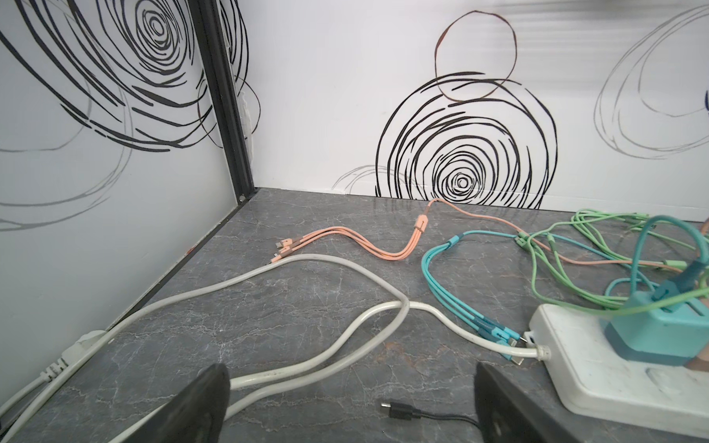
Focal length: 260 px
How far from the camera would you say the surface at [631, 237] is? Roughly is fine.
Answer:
39 cm
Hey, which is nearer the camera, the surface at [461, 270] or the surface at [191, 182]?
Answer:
The surface at [461, 270]
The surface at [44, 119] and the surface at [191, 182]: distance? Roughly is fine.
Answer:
18 cm
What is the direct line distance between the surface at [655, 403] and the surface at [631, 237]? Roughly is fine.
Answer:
31 cm
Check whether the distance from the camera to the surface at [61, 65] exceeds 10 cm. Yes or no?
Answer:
Yes
